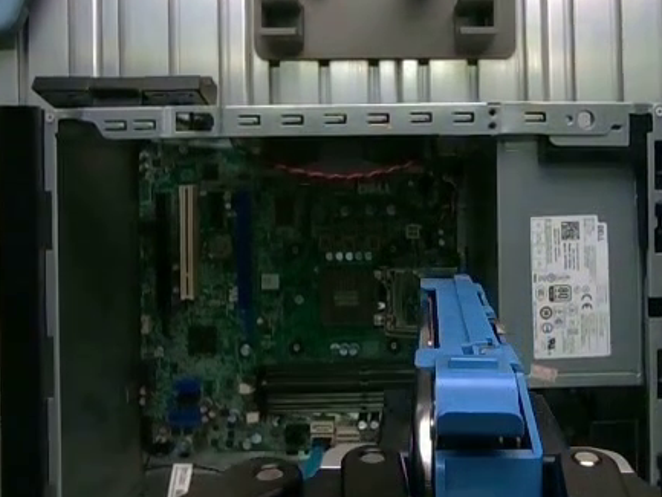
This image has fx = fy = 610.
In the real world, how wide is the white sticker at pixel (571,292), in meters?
0.042 metres
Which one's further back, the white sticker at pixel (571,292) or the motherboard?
the motherboard
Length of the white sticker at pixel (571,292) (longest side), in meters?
0.077 metres
